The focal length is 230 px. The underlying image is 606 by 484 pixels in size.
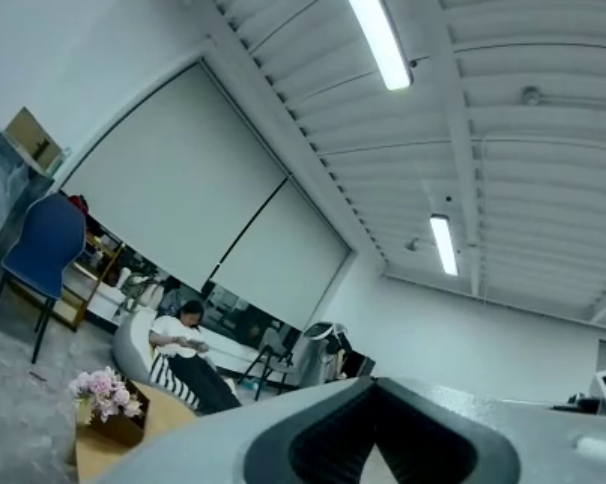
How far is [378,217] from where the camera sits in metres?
3.335

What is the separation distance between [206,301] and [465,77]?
3353mm

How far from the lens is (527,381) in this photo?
179.8 centimetres

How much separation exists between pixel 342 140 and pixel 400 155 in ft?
2.354

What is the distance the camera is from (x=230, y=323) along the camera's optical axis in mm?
2987

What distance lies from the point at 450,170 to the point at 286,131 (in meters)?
1.942

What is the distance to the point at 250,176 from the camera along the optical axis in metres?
2.850

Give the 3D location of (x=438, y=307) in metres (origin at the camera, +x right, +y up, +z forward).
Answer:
(2.354, -1.159, 3.396)

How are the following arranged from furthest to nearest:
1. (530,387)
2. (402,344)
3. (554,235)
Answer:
(402,344) → (530,387) → (554,235)

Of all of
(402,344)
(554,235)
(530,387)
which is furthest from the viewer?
(402,344)

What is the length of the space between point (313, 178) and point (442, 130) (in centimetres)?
179.4

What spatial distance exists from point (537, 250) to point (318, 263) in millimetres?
3140

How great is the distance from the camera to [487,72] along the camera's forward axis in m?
1.031

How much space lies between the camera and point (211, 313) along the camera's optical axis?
2.812 m

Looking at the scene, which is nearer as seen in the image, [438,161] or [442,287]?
[438,161]

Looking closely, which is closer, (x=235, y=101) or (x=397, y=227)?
(x=235, y=101)

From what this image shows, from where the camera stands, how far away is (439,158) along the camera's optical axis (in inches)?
72.96

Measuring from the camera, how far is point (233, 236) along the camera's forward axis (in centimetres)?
281.3

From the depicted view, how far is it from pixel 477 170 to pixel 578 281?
216.1 centimetres

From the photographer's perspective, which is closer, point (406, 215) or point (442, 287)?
point (406, 215)

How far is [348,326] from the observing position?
4.015 meters

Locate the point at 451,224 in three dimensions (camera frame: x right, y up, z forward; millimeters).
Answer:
(1811, 258, 2399)

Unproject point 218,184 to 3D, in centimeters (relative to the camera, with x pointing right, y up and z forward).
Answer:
(-96.3, 65.2, 263.5)
